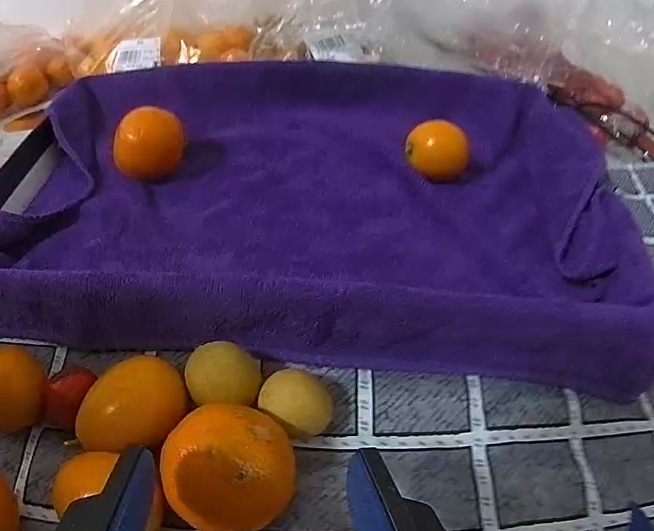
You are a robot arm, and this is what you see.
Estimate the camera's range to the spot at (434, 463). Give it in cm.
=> 15.5 centimeters
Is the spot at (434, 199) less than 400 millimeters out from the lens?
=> yes
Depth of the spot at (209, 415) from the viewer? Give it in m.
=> 0.137 meters
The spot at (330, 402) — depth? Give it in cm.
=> 15.9 centimeters
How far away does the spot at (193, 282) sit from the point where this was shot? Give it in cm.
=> 16.2 centimeters
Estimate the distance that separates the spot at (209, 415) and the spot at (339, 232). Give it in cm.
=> 11.8 centimeters
